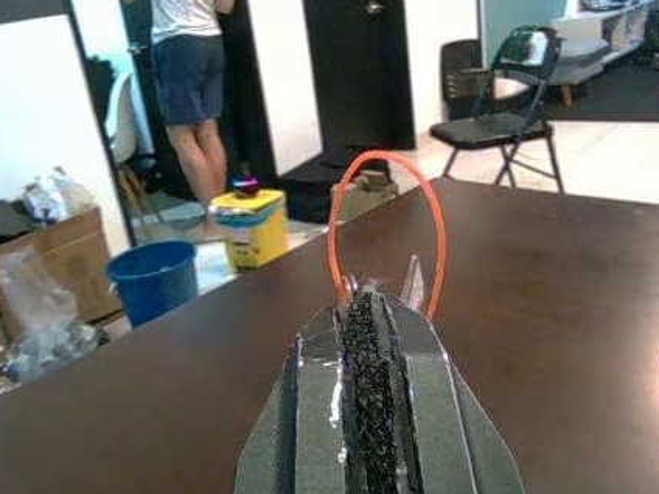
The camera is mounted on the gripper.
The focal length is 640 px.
Input: Of pixel x=594, y=398 and pixel x=300, y=410, is the latter farther from the camera?
A. Yes
B. No
Output: B. No
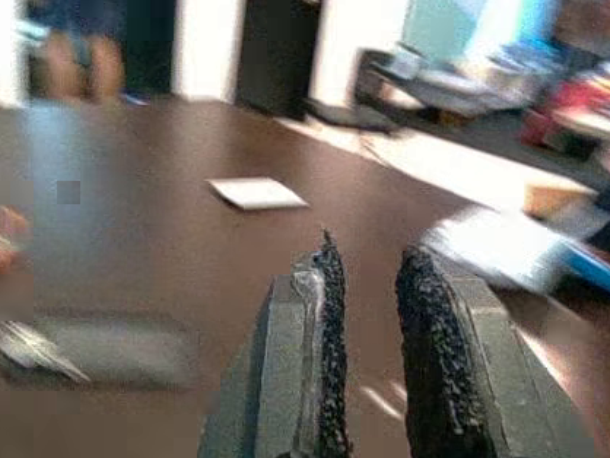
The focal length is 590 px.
Input: Of pixel x=558, y=280 and pixel x=416, y=391, is the latter farther from the camera?
A. Yes
B. No
Output: B. No
